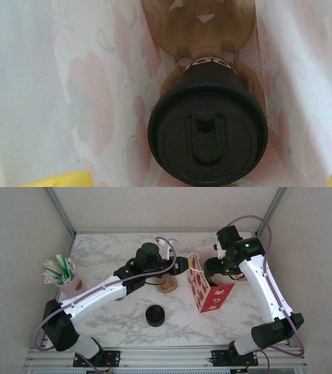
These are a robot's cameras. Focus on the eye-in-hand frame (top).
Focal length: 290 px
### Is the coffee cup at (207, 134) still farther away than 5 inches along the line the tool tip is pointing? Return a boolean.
false

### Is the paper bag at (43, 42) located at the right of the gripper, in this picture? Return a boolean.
false

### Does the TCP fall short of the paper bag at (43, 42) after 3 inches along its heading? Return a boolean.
false

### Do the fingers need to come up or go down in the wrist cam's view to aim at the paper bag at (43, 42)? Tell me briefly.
It's up.

